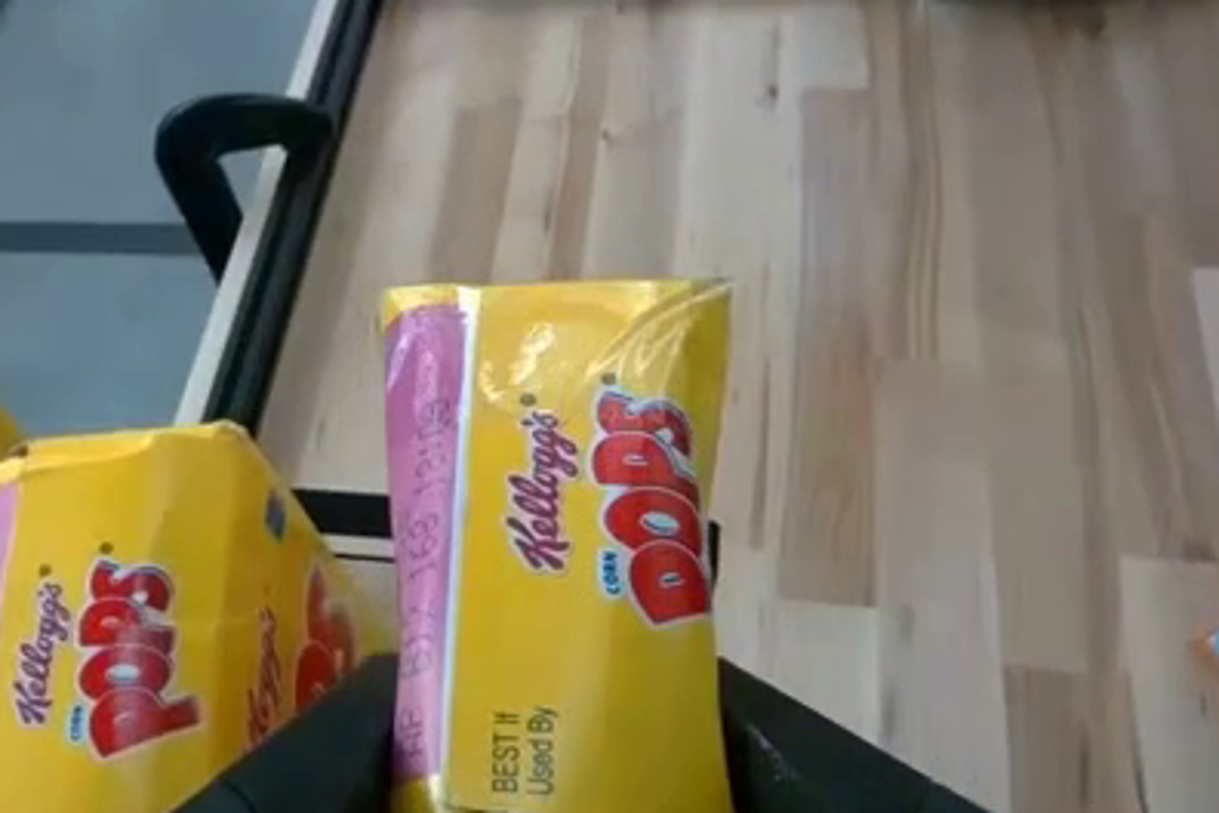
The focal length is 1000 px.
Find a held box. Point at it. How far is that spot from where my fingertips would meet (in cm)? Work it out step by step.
Where the fingertips would meet: at (557, 703), depth ~ 11.0 cm
Held box: at (571, 706), depth ~ 8.2 cm
Forward = object depth - fingertip depth = 8.2 - 11.0 = -2.8 cm
Right of the fingertips ~ -0.1 cm
Down from the fingertips ~ -0.5 cm
Distance = sqrt(forward**2 + right**2 + down**2) = sqrt((-2.8)**2 + (-0.1)**2 + (-0.5)**2) = 2.8 cm
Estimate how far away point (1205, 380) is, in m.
0.411
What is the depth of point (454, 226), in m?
0.514
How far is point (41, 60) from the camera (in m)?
2.090
